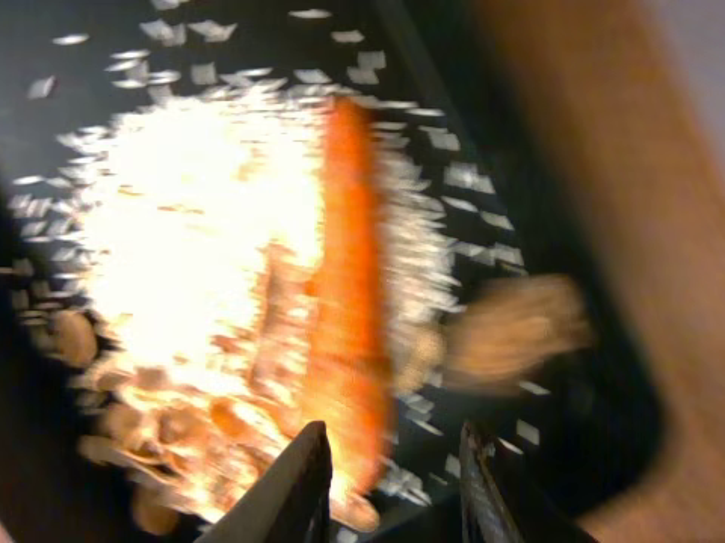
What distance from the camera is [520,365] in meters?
0.184

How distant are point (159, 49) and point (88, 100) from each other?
3.0 cm

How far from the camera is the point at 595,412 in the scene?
187mm

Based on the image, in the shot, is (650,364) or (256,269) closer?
(256,269)

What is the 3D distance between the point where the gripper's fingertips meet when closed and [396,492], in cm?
10.5

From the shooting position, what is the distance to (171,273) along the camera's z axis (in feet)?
0.542

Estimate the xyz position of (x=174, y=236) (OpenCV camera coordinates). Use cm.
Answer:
(-6.1, -1.2, 16.6)

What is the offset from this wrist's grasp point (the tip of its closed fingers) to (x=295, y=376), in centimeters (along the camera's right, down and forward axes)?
(-2.9, 0.2, 7.6)

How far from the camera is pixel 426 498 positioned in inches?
7.36

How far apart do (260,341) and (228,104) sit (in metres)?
0.081

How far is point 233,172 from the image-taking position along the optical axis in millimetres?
169

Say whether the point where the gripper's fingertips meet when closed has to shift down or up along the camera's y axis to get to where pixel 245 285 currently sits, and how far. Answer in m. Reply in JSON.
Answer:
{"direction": "up", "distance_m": 0.029}

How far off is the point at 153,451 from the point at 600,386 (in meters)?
0.167

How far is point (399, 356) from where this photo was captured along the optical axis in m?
0.179

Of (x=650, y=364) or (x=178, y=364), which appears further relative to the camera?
(x=650, y=364)

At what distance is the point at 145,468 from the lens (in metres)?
0.177

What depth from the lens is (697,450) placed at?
19.0cm

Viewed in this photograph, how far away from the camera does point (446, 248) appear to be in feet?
0.588

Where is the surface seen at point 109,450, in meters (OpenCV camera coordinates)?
(-0.088, 0.062, 0.177)

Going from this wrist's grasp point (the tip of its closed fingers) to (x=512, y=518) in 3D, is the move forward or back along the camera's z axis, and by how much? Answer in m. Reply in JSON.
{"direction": "back", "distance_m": 0.037}

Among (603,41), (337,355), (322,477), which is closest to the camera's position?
(322,477)

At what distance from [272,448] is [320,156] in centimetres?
10.4

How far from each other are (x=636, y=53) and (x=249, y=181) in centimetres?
15.2

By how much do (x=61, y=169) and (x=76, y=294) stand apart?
43mm

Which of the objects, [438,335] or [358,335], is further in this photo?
[438,335]

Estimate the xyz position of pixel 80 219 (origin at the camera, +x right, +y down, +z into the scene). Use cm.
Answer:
(-9.7, -1.8, 17.7)

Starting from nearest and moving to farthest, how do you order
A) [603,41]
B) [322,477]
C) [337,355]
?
1. [322,477]
2. [337,355]
3. [603,41]
